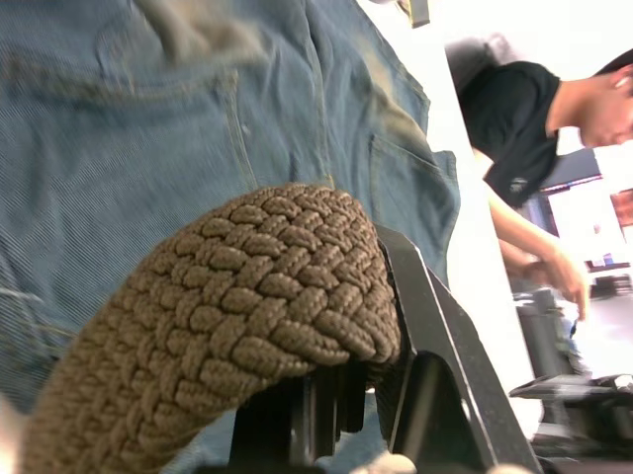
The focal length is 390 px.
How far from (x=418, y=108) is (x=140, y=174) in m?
0.384

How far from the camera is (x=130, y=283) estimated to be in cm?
6.5

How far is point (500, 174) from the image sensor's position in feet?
3.331

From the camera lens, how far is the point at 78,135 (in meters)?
0.176

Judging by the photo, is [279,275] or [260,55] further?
[260,55]

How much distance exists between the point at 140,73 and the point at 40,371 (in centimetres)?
14.9

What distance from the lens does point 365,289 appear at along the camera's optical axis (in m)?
0.061

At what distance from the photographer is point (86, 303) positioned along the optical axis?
165 mm

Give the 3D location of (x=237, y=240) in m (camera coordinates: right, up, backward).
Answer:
(-0.012, -0.001, -0.061)

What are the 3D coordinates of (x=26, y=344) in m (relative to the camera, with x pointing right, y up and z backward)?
(-0.108, -0.041, -0.145)

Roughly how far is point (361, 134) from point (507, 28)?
2.634 feet

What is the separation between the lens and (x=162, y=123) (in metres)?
0.208

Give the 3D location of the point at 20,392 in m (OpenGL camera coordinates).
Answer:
(-0.109, -0.058, -0.142)

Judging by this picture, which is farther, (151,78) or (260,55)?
(260,55)

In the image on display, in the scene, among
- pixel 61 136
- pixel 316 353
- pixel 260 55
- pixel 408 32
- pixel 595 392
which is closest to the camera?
pixel 316 353

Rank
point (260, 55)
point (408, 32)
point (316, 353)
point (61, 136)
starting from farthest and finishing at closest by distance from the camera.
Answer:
1. point (408, 32)
2. point (260, 55)
3. point (61, 136)
4. point (316, 353)

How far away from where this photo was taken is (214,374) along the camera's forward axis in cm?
5.3

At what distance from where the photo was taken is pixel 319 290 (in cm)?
5.8

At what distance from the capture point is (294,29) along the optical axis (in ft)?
1.030

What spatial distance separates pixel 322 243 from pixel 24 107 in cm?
16.8

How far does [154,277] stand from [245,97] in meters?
0.219

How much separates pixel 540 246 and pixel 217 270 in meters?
0.935

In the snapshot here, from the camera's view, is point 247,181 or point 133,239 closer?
point 133,239
